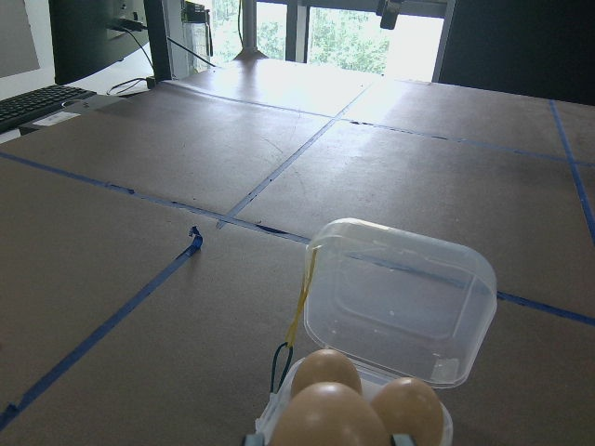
depth from camera for the spot at pixel (495, 320)
A: 38.1 cm
B: 147.1 cm
C: 288.9 cm
D: 74.9 cm
A
What's the depth to the spot at pixel (154, 340)?
A: 18.4 cm
B: 34.0 cm
B
nearer the camera? the spot at pixel (20, 228) or the spot at pixel (354, 380)
A: the spot at pixel (354, 380)
B: the spot at pixel (20, 228)
A
How far back from the lens is the spot at pixel (43, 383)?
A: 3.3 cm
B: 30.2 cm
C: 6.9 cm
D: 14.5 cm
B
The spot at pixel (29, 353) is it farther from camera than the spot at pixel (288, 249)?
A: No
B: Yes
A
I'd like to know the distance between the spot at pixel (288, 249) and the spot at pixel (29, 353).
A: 231.1 cm
B: 109.0 cm
C: 51.5 cm
D: 24.3 cm
D
